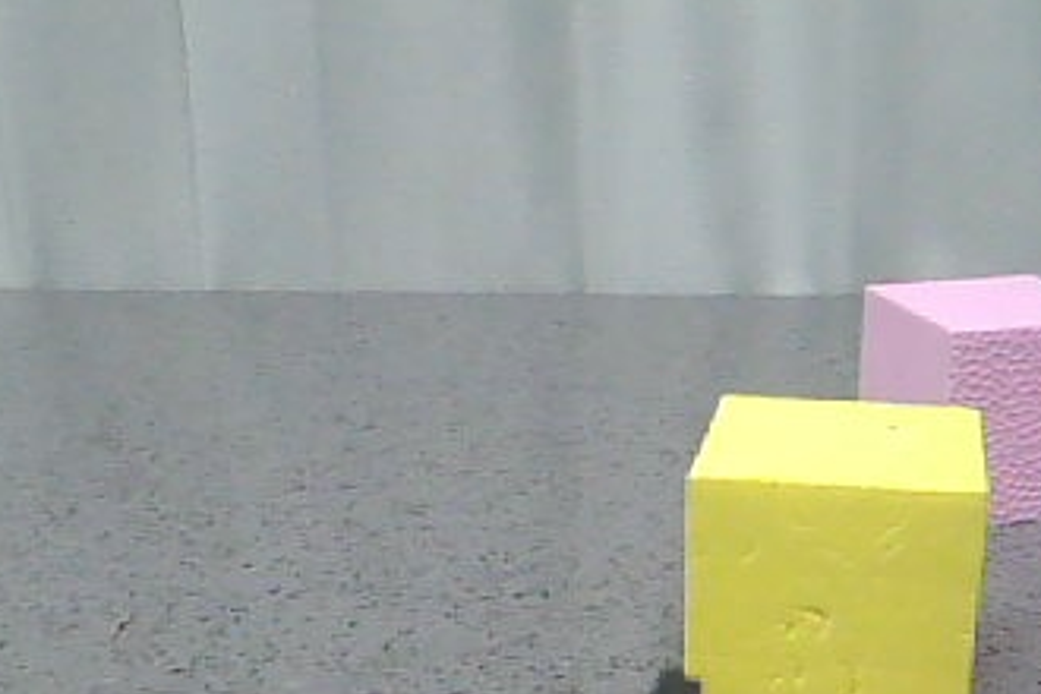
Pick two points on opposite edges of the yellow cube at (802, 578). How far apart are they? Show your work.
Physical size ≈ 5.8 cm
Endpoints: (688, 573), (977, 586)
Apparent size = √((977 - 688)² + (586 - 573)²) = 289 px
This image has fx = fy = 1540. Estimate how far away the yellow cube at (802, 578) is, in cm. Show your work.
Distance from the camera = focal length × physical size / apparent size = 1540 × 5.8 / 289 = 30.9 cm
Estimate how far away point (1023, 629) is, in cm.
38.9
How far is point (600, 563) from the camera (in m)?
0.43
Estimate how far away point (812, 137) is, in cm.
73.1
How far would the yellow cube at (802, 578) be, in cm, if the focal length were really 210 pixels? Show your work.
Distance from the camera = focal length × physical size / apparent size = 210 × 5.8 / 289 = 4.2 cm
